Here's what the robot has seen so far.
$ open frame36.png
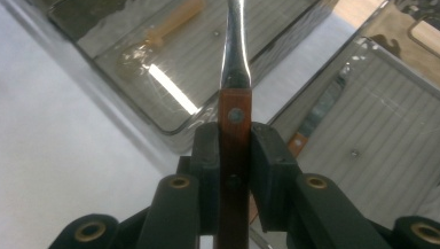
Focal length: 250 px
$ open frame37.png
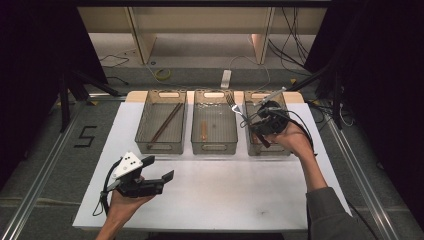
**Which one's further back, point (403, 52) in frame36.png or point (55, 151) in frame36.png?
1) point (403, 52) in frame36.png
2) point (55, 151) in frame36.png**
1

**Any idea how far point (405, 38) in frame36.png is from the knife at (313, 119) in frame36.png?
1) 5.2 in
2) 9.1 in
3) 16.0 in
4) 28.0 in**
1

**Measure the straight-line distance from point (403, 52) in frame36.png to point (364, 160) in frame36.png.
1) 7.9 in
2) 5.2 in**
2

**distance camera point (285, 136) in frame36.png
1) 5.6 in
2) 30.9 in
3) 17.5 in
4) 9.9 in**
4

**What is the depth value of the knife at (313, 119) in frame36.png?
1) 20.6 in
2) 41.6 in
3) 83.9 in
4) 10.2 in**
4

